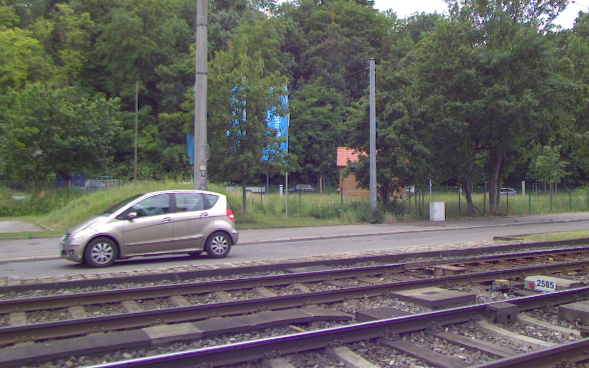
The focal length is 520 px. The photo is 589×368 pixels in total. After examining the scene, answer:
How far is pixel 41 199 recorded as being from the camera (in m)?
33.8

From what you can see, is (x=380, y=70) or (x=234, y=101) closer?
(x=234, y=101)

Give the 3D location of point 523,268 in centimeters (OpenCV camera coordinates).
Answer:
(398, 142, 894)

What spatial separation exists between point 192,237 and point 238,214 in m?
1.21

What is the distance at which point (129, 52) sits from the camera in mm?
64391

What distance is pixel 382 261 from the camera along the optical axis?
31.0 ft

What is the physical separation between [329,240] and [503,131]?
15908 millimetres

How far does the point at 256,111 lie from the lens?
856 inches

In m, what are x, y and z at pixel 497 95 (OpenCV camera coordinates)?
(9.95, -4.18, 25.11)

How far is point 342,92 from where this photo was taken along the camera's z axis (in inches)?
2681

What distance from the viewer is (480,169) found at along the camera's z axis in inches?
1151

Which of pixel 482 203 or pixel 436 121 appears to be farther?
pixel 482 203

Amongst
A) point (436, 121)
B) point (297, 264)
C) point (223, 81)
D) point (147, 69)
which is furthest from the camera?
point (147, 69)

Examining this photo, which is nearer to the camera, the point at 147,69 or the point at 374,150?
the point at 374,150

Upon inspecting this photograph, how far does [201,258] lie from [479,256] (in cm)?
570

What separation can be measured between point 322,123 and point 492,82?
132 ft

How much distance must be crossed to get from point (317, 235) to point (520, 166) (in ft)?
201

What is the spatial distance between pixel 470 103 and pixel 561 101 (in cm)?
474

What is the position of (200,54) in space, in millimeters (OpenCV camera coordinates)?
(-3614, -4824, 20253)

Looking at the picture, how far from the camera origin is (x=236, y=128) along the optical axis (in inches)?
825

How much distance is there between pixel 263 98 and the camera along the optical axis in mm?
22510

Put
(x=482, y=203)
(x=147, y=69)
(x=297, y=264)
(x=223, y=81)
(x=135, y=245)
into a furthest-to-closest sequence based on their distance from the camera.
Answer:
(x=147, y=69) > (x=482, y=203) > (x=223, y=81) > (x=135, y=245) > (x=297, y=264)

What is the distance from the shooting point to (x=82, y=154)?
122 ft
